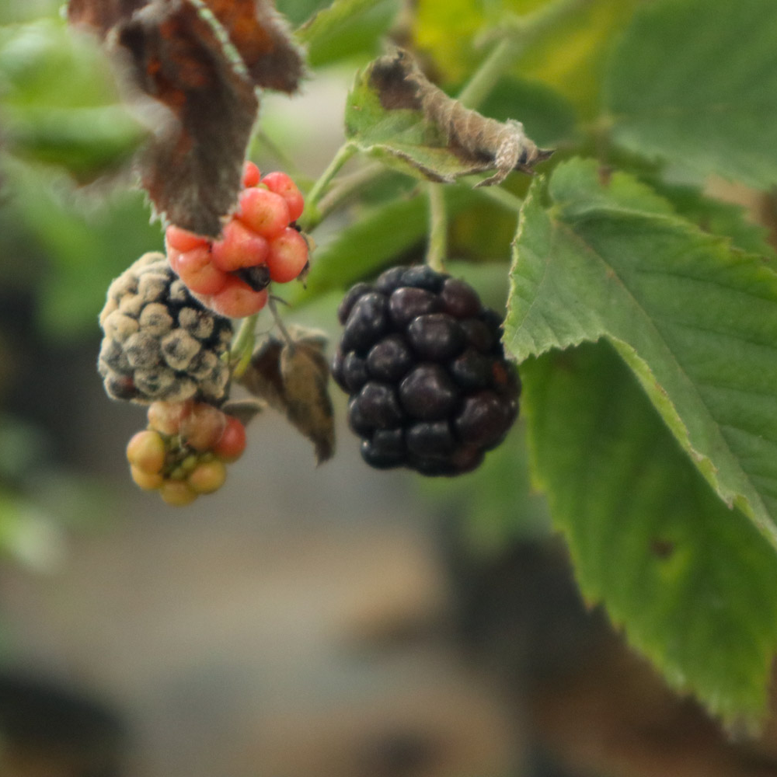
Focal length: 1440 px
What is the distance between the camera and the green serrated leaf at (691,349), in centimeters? Close to 16.3 cm.
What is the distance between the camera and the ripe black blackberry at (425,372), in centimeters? Close to 16.1 cm.
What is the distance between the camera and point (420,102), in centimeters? Close to 14.8 cm.
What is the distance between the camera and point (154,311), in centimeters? Close to 14.9 cm.
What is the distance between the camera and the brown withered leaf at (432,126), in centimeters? Close to 14.6 cm.
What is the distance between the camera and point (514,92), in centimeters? Close to 21.0 cm.
